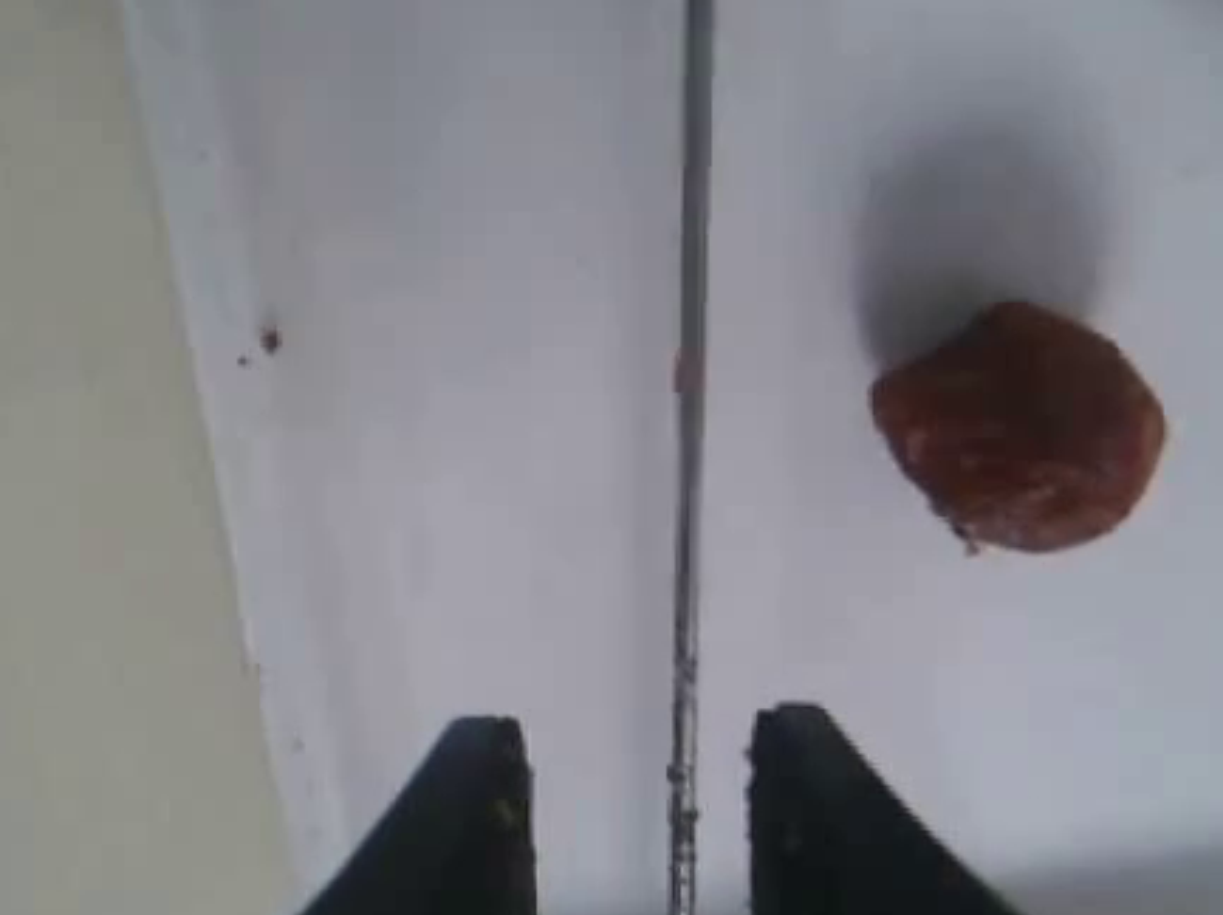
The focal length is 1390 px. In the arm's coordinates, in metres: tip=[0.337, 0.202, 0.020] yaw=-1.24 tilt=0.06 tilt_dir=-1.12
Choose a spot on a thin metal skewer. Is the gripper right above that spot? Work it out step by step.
Thin metal skewer: at (693, 4)
Where the gripper would land: (611, 642)
Offset right in the picture: about 0.006 m
Offset up in the picture: about 0.066 m
Picture right, in the arm's axes = (cos(yaw), sin(yaw)) = (cos(-1.24), sin(-1.24)) = (0.325, -0.946)
Picture up, in the arm's axes = (-sin(yaw), cos(yaw)) = (0.946, 0.325)
Move = offset right * picture right + offset up * picture up = 0.006 * (0.325, -0.946) + 0.066 * (0.946, 0.325) = (0.064, 0.016) m
New position = tip + move = (0.337, 0.202) + (0.064, 0.016) = (0.401, 0.218) m
Distance to move = sqrt(0.064^2 + 0.016^2) = 0.066 m
Lined up (within 0.02 m)? 0.066 >= 0.02, so no
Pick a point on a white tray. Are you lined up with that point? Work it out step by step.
White tray: at (1221, 735)
Where the gripper would land: (611, 642)
Offset right in the picture: about 0.069 m
Offset up in the picture: about -0.012 m
Picture right, in the arm's axes = (cos(yaw), sin(yaw)) = (cos(-1.24), sin(-1.24)) = (0.325, -0.946)
Picture up, in the arm's axes = (-sin(yaw), cos(yaw)) = (0.946, 0.325)
Move = offset right * picture right + offset up * picture up = 0.069 * (0.325, -0.946) + (-0.012) * (0.946, 0.325) = (0.011, -0.069) m
New position = tip + move = (0.337, 0.202) + (0.011, -0.069) = (0.348, 0.133) m
Distance to move = sqrt(0.011^2 + (-0.069)^2) = 0.070 m
Lined up (within 0.02 m)? 0.070 >= 0.02, so no
